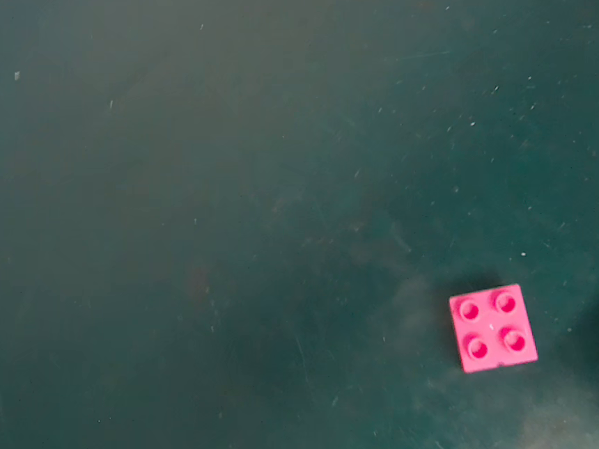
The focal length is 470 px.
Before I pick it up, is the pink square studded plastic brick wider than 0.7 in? yes
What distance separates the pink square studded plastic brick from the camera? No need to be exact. 8 in
